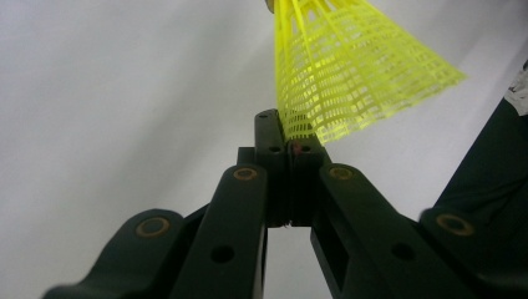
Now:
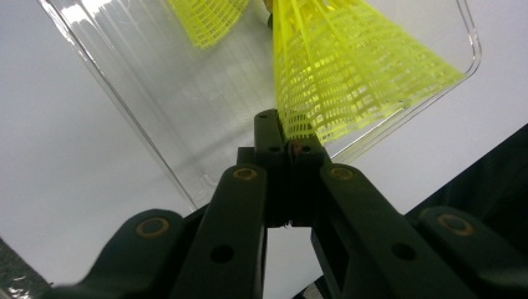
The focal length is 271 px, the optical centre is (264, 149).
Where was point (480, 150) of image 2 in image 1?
out of view
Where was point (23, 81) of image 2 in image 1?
out of view
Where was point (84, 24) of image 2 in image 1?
out of view
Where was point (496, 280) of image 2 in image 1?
on the gripper
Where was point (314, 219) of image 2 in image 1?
on the gripper
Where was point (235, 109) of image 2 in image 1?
out of view
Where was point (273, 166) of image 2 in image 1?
on the gripper
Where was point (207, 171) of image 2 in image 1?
out of view
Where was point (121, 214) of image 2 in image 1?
out of view
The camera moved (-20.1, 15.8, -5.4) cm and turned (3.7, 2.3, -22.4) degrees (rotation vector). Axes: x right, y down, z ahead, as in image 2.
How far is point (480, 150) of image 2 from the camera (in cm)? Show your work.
Same point in image 1: out of view, so can't triangulate
Depth ≈ 24.5 cm
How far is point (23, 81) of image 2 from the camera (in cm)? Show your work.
Same point in image 1: out of view, so can't triangulate
Depth ≈ 15.1 cm
